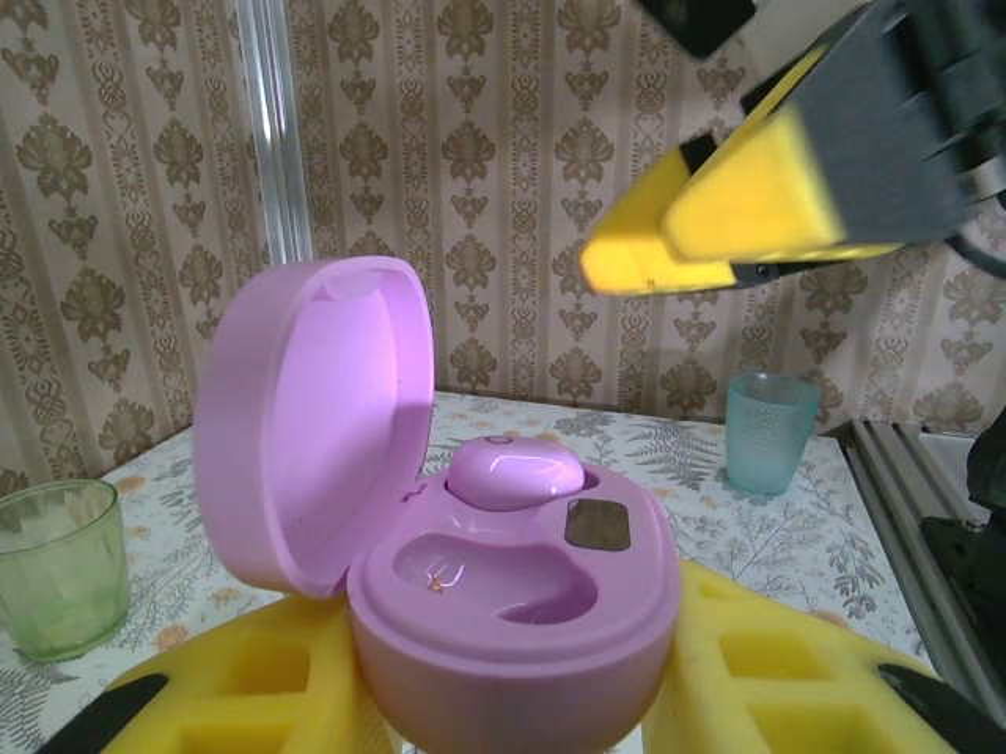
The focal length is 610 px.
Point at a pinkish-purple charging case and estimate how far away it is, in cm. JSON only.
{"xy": [508, 577], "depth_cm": 7.5}
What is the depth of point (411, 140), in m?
0.75
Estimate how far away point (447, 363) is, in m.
0.84
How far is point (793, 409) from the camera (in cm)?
51.5
